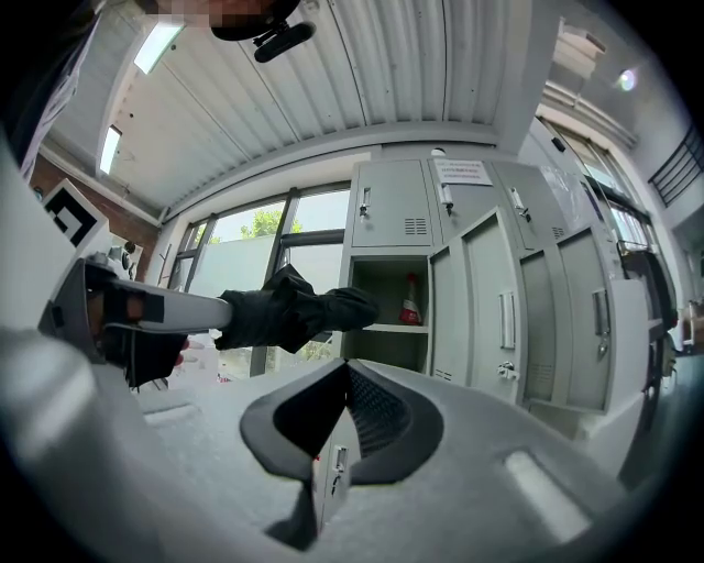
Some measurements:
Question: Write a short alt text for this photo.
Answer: A wide-angle gripper view of grey metal lockers, some with open doors, beside large windows.

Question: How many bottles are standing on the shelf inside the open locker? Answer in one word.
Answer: One

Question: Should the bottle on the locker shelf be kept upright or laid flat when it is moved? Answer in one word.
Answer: Upright

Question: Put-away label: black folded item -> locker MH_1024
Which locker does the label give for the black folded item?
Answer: Locker MH_1024

Question: does the umbrella at <292, 308> exceed 0.07 metres in distance from the camera
Yes or no?
Answer: yes

